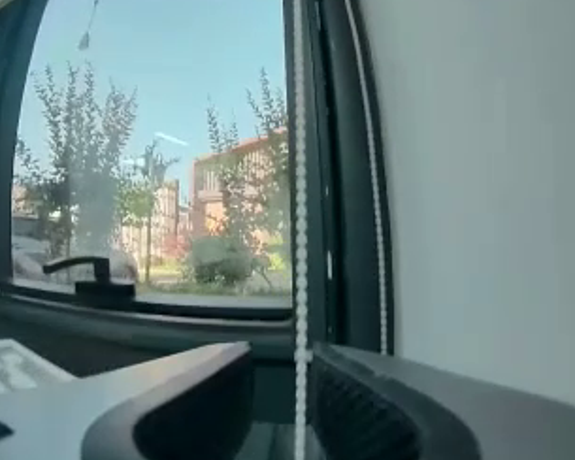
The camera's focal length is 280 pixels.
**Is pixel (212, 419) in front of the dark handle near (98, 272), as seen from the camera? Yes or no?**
yes

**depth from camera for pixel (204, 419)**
7.3 centimetres

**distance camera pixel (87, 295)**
38.8 centimetres

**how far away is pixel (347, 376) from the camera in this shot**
8.0 centimetres

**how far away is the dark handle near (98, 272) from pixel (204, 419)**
42.5 centimetres

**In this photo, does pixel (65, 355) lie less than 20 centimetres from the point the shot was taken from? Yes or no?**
no

